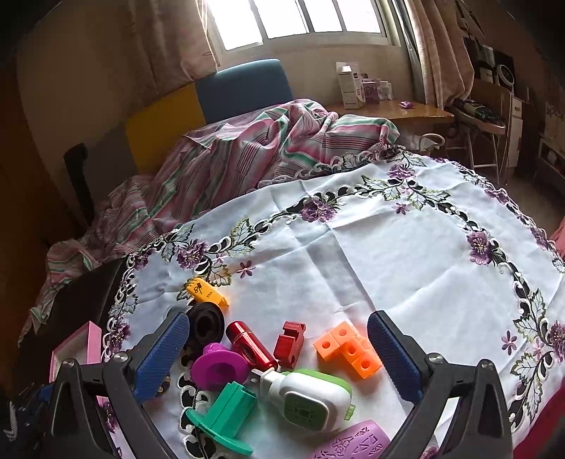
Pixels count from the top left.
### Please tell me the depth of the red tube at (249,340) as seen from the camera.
20.7 cm.

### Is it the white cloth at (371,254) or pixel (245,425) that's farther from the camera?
The white cloth at (371,254).

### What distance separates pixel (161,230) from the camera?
59.0 cm.

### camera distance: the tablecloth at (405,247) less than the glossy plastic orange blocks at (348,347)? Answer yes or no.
No.

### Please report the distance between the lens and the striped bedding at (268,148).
48.9 cm.

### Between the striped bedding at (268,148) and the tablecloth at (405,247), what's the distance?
38.5 cm.

